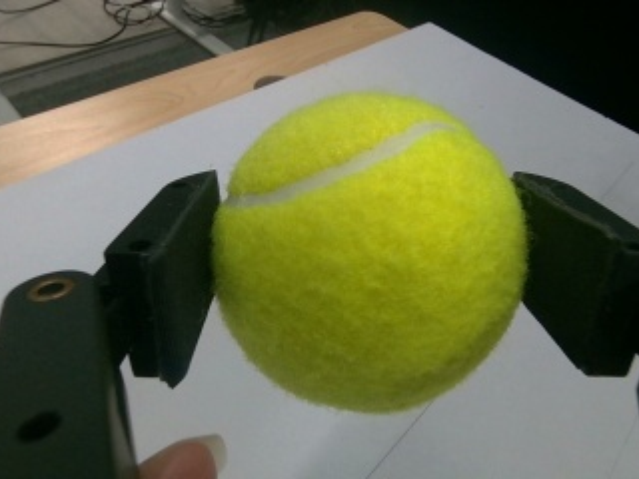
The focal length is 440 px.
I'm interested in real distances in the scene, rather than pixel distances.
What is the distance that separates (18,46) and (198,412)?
196.7 cm

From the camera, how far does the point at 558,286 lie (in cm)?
8.6

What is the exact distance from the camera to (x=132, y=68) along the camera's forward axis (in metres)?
1.67

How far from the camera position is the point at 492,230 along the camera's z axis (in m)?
0.07

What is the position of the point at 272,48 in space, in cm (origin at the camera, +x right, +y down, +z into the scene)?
(-5.6, -23.0, 52.4)

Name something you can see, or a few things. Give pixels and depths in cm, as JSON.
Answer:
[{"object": "yellow-green tennis ball", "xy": [370, 248], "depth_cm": 6.0}]

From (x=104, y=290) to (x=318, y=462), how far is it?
0.18 meters

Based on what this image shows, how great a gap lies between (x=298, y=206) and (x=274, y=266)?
10 millimetres

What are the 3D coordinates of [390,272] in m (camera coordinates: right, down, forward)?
(0.010, 0.005, 0.061)

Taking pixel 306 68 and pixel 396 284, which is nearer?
pixel 396 284

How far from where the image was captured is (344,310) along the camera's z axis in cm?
6.3

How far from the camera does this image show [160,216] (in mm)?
83

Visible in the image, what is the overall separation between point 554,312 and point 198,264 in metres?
0.07

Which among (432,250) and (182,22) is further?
(182,22)

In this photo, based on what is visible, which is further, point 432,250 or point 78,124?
point 78,124

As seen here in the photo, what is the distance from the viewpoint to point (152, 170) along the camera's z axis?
0.34 m

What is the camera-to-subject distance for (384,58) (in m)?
0.49

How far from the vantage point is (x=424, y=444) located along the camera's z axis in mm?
227
